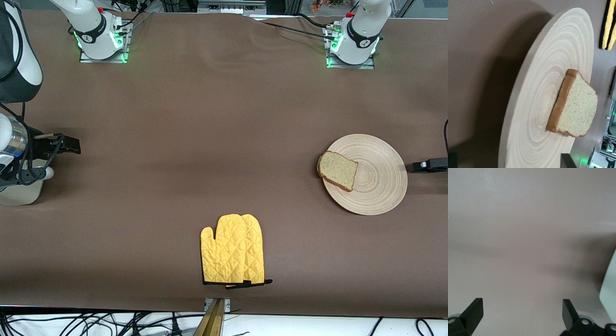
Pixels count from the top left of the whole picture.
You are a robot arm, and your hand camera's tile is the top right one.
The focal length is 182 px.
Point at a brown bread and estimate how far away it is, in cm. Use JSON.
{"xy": [575, 108], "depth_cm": 33.9}
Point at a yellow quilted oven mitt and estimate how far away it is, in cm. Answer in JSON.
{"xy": [615, 12], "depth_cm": 58.9}
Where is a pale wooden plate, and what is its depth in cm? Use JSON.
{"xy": [547, 115], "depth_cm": 29.5}
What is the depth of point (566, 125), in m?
0.33
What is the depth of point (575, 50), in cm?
31.0
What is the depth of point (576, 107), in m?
0.34
